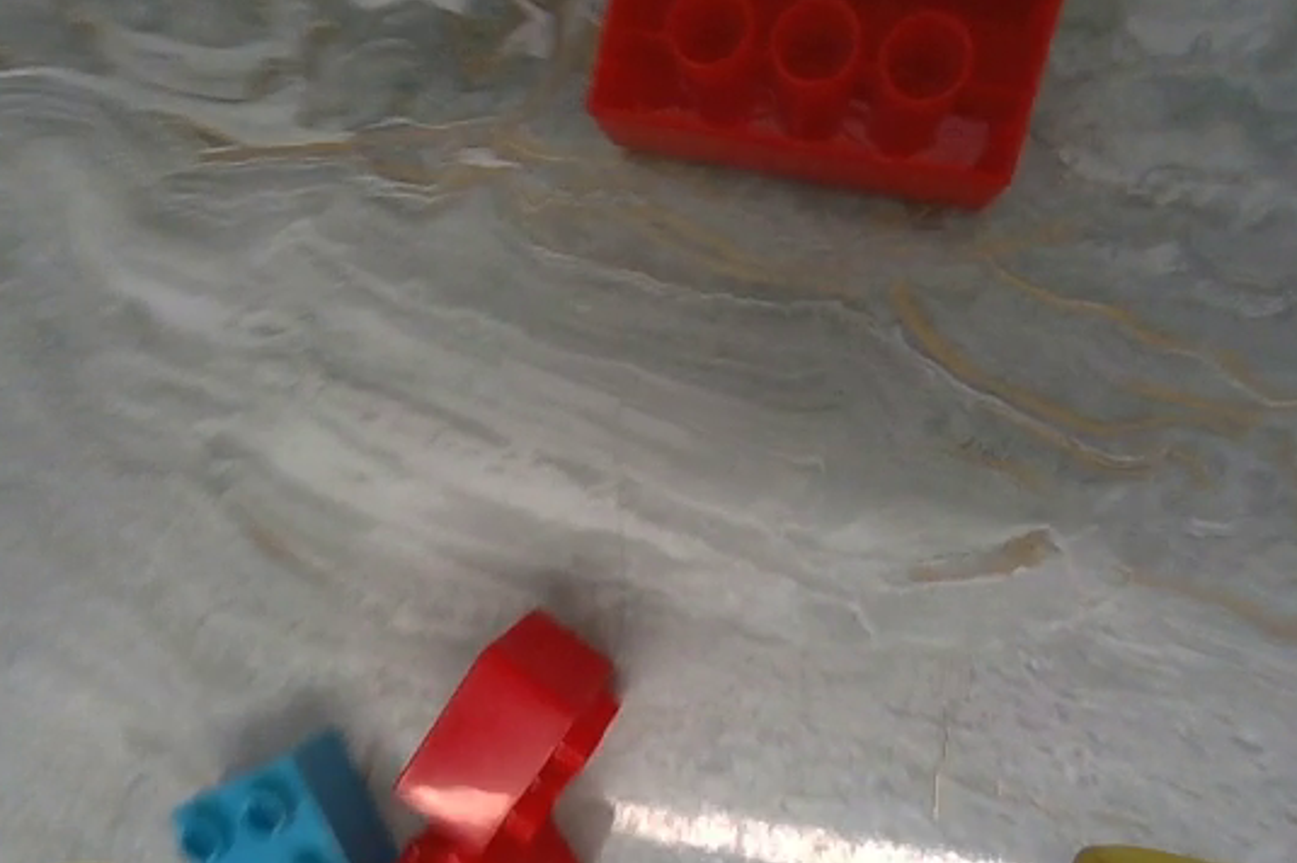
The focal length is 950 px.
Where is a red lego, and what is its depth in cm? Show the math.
Location: (878, 76)
Opposite edges: (595, 84), (1038, 84)
Apparent size = 1038 − 595 = 443 px
Actual size ≈ 6.4 cm
Distance = focal length × actual size ÷ apparent size = 950 × 6.4 ÷ 443 = 13.7 cm
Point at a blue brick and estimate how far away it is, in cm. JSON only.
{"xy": [284, 844], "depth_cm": 18.3}
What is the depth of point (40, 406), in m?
0.202
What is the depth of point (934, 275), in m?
0.159
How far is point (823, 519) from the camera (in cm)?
17.0
